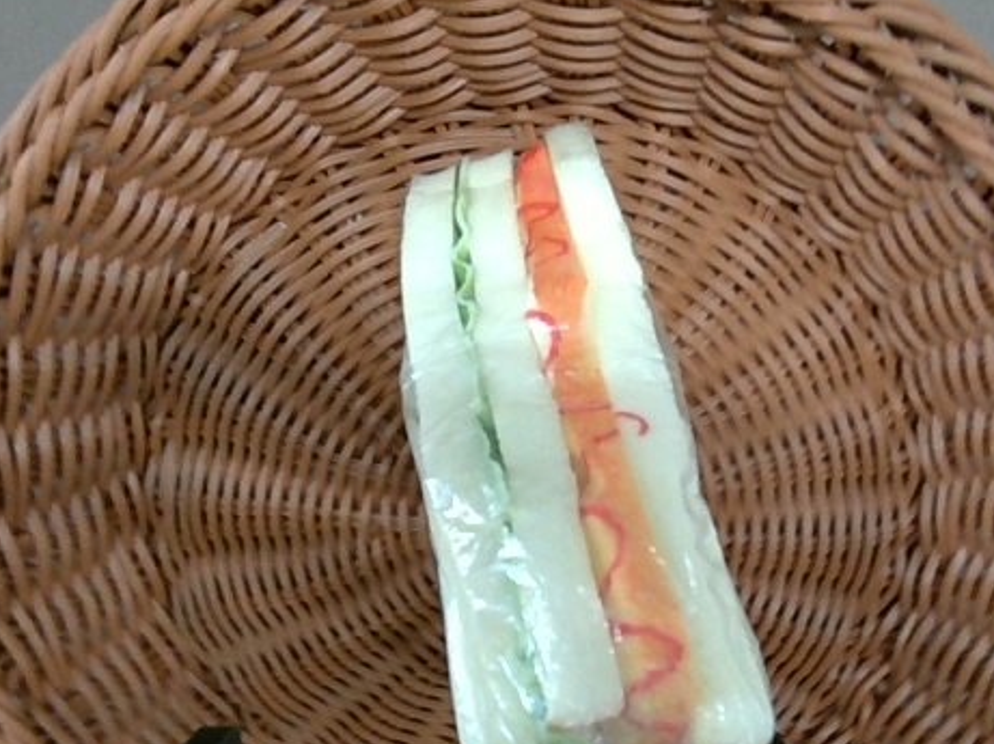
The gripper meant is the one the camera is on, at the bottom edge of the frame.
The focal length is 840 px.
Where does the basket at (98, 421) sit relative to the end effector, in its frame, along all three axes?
left: 11.2 cm / up: 5.6 cm / forward: 7.3 cm
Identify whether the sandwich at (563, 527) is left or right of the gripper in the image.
right
